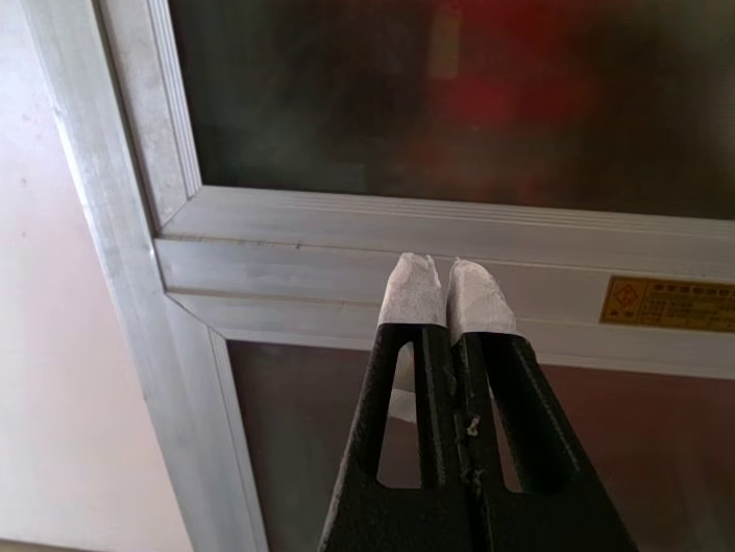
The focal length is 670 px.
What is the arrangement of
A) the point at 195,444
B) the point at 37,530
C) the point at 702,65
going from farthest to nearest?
the point at 37,530
the point at 195,444
the point at 702,65

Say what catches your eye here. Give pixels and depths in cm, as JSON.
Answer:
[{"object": "brushed aluminium fire hydrant cabinet", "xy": [153, 276], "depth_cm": 42.4}]

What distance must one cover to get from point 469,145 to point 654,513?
31.7 centimetres

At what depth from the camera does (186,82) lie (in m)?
0.354

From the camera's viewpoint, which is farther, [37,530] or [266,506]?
[37,530]

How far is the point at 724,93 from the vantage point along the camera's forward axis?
32.3cm

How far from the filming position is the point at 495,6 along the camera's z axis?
0.318 metres

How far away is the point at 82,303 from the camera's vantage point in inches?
29.49

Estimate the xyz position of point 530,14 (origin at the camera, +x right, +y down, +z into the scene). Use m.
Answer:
(0.076, -0.121, 0.318)

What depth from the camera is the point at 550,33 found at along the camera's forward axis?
321 millimetres

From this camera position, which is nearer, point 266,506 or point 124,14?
point 124,14

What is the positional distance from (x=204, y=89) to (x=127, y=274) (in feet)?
0.448

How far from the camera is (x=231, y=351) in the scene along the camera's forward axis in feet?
1.476

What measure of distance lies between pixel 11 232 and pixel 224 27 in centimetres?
47.8

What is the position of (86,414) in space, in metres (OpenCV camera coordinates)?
(-0.360, 0.178, 0.866)

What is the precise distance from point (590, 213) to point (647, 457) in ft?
0.635

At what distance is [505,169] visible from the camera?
35.9cm

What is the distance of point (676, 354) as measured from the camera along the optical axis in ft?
1.287
